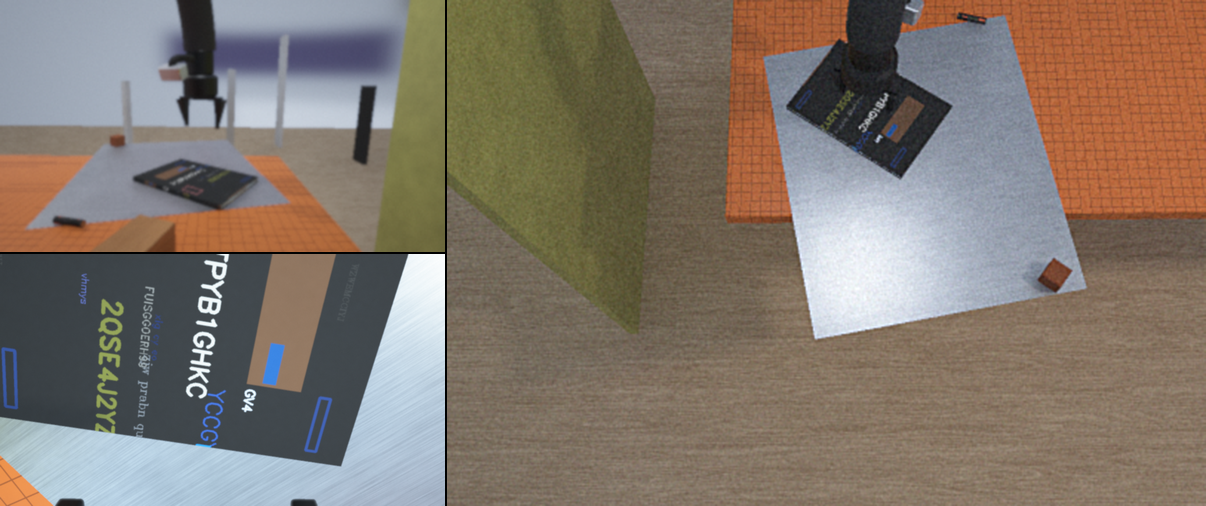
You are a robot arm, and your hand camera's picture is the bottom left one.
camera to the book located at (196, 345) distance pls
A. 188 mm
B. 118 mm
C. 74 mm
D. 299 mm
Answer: A
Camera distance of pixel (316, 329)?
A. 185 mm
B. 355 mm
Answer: A
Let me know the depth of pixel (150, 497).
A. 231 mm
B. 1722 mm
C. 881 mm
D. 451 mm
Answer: A
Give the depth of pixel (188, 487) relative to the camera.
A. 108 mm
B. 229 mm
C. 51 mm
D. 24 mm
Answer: B
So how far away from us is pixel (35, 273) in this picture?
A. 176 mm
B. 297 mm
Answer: A
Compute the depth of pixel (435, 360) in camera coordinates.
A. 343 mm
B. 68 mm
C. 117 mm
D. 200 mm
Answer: D
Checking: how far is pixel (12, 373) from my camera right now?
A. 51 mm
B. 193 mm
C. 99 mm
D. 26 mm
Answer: B
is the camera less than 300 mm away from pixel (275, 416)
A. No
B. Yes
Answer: B
